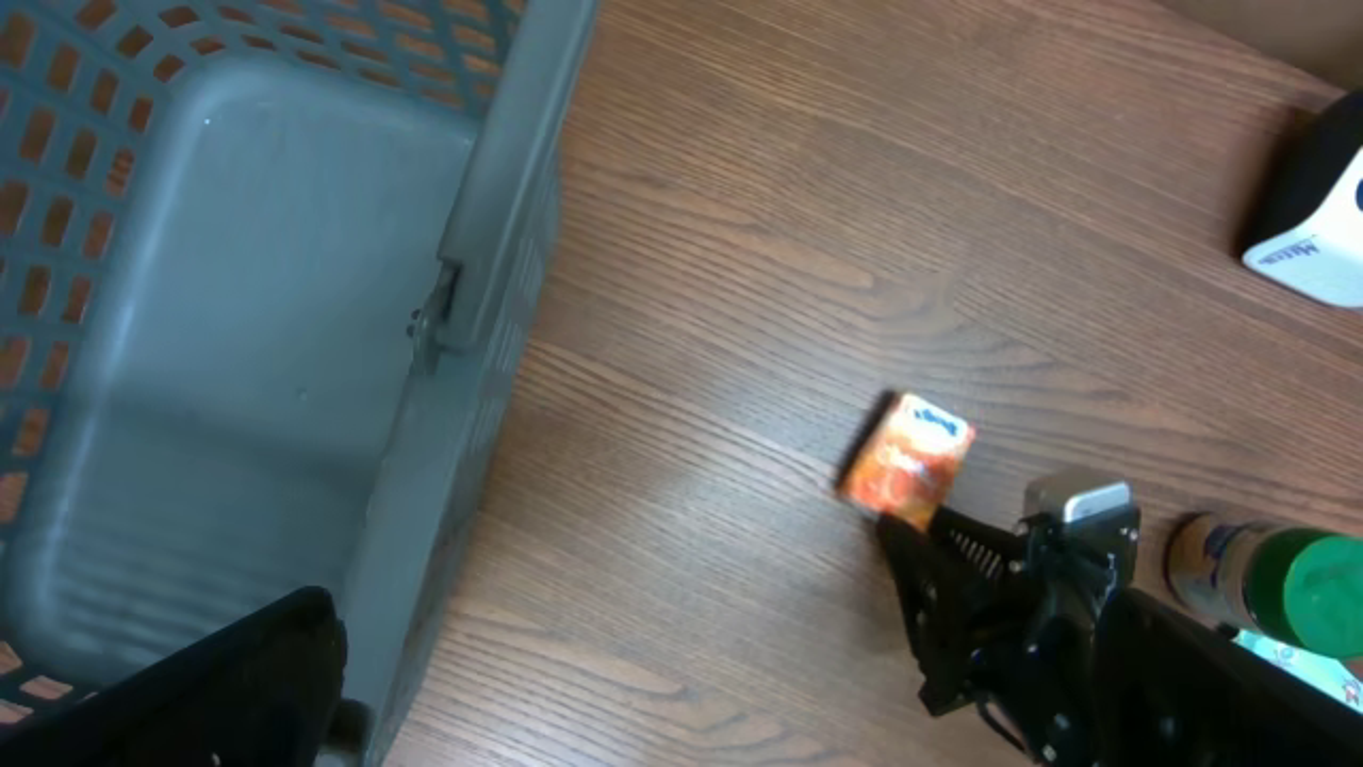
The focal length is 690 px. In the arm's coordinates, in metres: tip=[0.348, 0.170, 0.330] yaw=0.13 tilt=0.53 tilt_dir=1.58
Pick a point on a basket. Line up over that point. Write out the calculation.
Basket: pixel (282, 156)
Going straight down, the gripper lands at: (642, 475)
Gap right in the picture ≈ -0.218 m
Gap up in the picture ≈ 0.187 m
Picture right, in the arm's axes = (cos(yaw), sin(yaw)) = (cos(0.13), sin(0.13)) = (0.992, 0.130)
Picture up, in the arm's axes = (-sin(yaw), cos(yaw)) = (-0.130, 0.992)
Move = gap right * picture right + gap up * picture up = -0.218 * (0.992, 0.130) + 0.187 * (-0.130, 0.992) = (-0.241, 0.157) m
Goal = tip + move = (0.348, 0.170) + (-0.241, 0.157) = (0.107, 0.327) m
Distance to move = sqrt((-0.241)^2 + 0.157^2) = 0.288 m
Lined up before moving (within 0.02 m)? 0.288 >= 0.02, so no
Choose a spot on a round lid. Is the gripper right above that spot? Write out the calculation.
Round lid: pixel (1323, 589)
Going straight down, the gripper lands at: (642, 475)
Gap right in the picture ≈ 0.361 m
Gap up in the picture ≈ -0.053 m
Picture right, in the arm's axes = (cos(yaw), sin(yaw)) = (cos(0.13), sin(0.13)) = (0.992, 0.130)
Picture up, in the arm's axes = (-sin(yaw), cos(yaw)) = (-0.130, 0.992)
Move = gap right * picture right + gap up * picture up = 0.361 * (0.992, 0.130) + (-0.053) * (-0.130, 0.992) = (0.365, -0.006) m
Goal = tip + move = (0.348, 0.170) + (0.365, -0.006) = (0.713, 0.164) m
Distance to move = sqrt(0.365^2 + (-0.006)^2) = 0.365 m
Lined up (within 0.02 m)? 0.365 >= 0.02, so no
